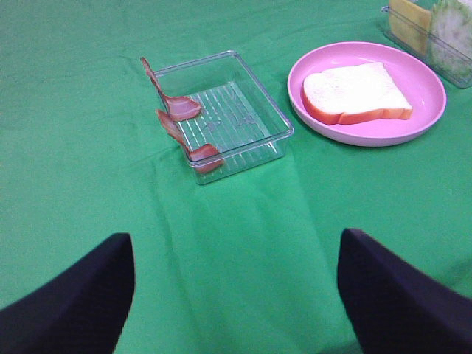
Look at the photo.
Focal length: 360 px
fingertip-to-bacon near <182, 108> lateral offset ... 7.0 centimetres to the left
lateral correction for the white bread slice near <356, 94> ... Right
the bacon near <182, 108> depth along approach from fingertips ... 42.5 centimetres
the white bread slice near <356, 94> depth along approach from fingertips ... 40.1 centimetres
